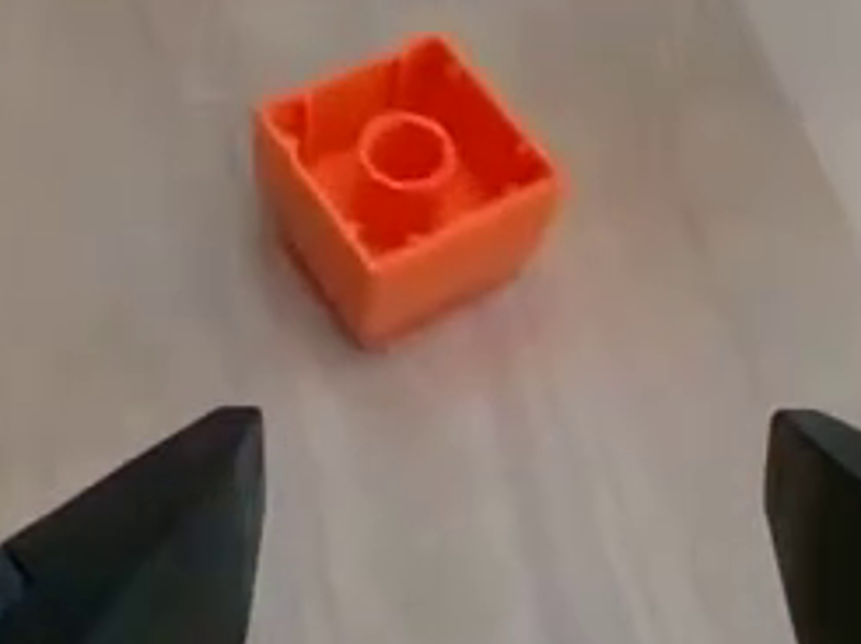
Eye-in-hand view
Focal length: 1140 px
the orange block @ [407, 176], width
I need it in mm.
about 36 millimeters
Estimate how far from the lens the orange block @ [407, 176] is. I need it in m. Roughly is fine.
about 0.16 meters
